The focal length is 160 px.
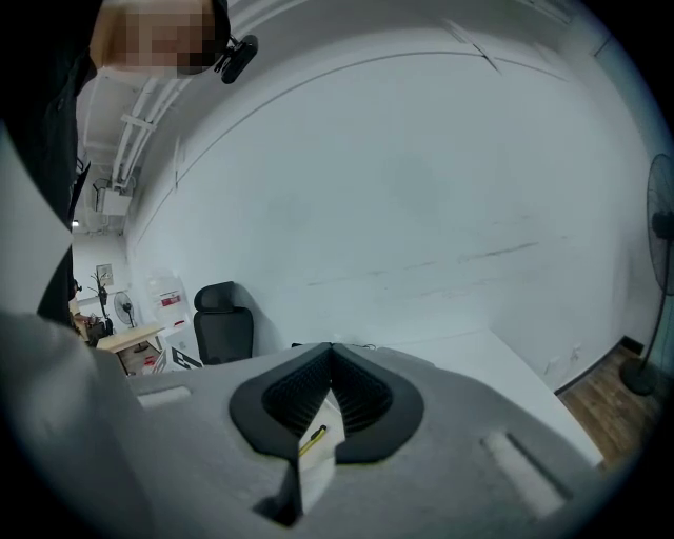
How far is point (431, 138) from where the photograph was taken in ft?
1.516

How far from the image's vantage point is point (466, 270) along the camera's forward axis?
48.9 cm

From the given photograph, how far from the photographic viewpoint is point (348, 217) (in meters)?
0.606

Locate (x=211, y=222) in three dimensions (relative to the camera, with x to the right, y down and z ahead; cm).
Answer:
(-79.4, -29.6, 87.3)

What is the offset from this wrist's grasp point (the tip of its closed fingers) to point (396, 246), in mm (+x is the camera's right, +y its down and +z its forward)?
(243, -131, 456)

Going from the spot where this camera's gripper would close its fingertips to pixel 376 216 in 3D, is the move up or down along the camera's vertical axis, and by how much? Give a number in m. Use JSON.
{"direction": "up", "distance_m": 0.247}

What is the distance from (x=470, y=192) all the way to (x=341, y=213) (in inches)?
19.93

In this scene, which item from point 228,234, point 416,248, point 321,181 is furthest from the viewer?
point 228,234

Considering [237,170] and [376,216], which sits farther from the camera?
[237,170]

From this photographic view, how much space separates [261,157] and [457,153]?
0.909 m

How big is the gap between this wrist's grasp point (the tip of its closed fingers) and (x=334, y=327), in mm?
605

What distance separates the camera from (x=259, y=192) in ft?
2.382

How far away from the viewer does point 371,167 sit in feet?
1.818

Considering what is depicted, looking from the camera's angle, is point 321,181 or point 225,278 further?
point 225,278

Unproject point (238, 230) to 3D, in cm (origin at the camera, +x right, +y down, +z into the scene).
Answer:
(-52.0, -20.9, 79.4)

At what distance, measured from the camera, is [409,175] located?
51.5cm

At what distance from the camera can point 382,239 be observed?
22.65 inches

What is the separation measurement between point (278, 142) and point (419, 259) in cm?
85.9

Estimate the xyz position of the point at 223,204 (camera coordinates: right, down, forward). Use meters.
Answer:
(-0.661, -0.383, 0.820)

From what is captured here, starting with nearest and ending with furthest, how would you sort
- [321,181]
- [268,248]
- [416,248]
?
[416,248] < [321,181] < [268,248]

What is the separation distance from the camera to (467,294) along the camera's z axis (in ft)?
1.620

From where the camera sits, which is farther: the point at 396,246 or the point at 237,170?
the point at 237,170

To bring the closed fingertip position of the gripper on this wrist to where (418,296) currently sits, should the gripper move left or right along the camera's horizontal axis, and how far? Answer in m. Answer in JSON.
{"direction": "right", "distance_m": 0.331}

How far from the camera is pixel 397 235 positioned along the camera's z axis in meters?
0.557

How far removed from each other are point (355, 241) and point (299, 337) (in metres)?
0.525

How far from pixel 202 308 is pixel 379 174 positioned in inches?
46.77

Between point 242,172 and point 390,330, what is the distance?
3.605ft
